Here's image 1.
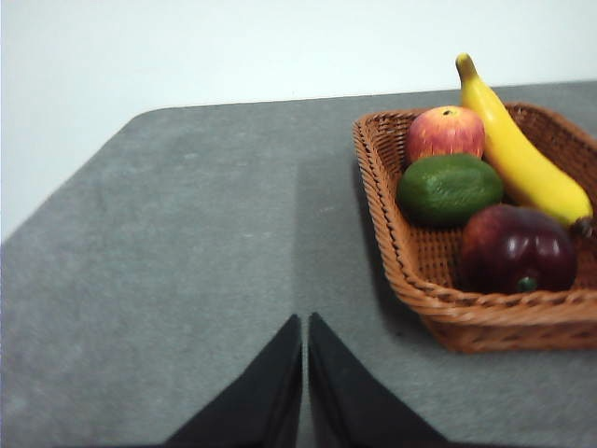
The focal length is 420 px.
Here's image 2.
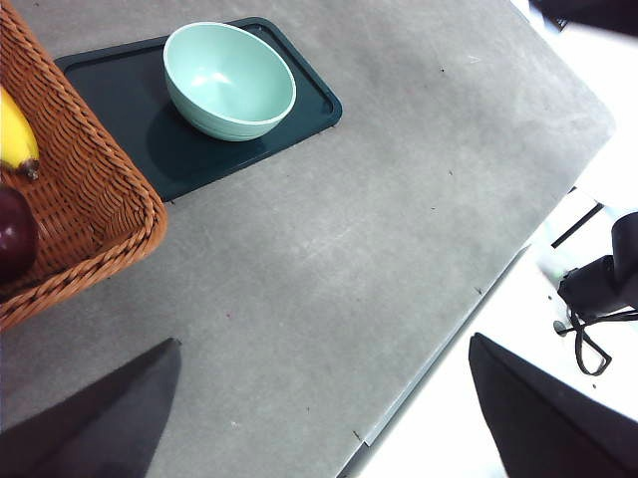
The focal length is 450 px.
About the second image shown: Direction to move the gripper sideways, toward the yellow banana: left.
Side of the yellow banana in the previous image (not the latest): right.
